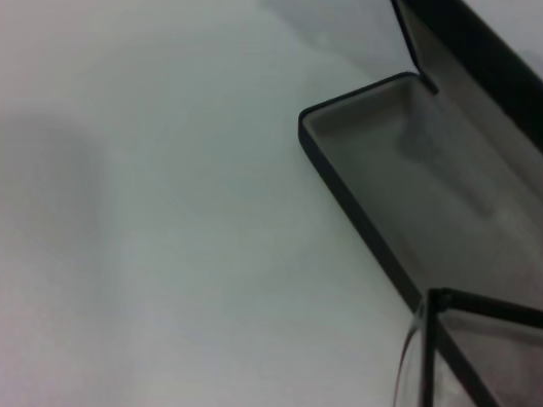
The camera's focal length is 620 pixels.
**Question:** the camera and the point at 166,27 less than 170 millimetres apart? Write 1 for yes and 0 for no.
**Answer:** 0

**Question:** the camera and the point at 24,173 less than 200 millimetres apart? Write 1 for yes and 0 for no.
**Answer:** 0

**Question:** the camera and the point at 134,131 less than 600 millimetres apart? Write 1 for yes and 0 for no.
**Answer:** 1

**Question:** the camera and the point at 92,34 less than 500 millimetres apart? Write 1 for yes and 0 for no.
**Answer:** 1

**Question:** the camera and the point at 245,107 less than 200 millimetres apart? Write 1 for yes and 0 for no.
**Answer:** 0

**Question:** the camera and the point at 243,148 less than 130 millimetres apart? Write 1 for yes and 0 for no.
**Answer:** 0

